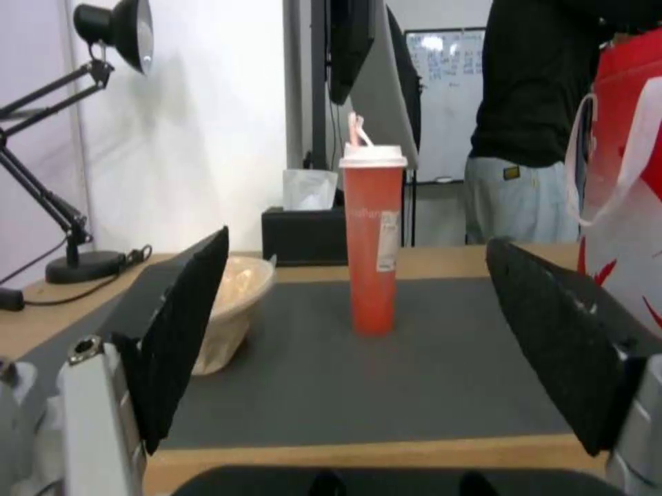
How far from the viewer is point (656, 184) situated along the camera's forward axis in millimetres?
376

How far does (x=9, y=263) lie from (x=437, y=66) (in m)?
2.782

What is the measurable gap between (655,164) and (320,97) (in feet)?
2.631

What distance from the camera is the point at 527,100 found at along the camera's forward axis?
1129 mm

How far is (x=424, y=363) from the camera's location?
0.394 m

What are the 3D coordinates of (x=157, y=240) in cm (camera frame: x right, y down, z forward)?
(-47.9, -1.7, 91.9)

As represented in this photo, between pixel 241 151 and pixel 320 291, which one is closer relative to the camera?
pixel 320 291

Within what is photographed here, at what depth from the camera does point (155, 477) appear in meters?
0.276

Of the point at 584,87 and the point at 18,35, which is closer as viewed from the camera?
the point at 18,35

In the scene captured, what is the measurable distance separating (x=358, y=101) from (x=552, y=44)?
116.3 cm

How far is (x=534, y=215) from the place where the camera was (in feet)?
3.785

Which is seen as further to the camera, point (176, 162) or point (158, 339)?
point (176, 162)

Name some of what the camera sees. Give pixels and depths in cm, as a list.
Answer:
- cup (372, 234): 42.7 cm
- bowl (238, 302): 35.4 cm

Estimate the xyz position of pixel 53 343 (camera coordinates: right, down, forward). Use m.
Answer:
(-0.369, 0.095, 0.438)

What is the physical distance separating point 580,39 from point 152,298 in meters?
1.394

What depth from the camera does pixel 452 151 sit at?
281.4 cm

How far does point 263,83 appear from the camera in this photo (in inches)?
34.65

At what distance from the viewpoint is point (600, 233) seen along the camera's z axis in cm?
46.9
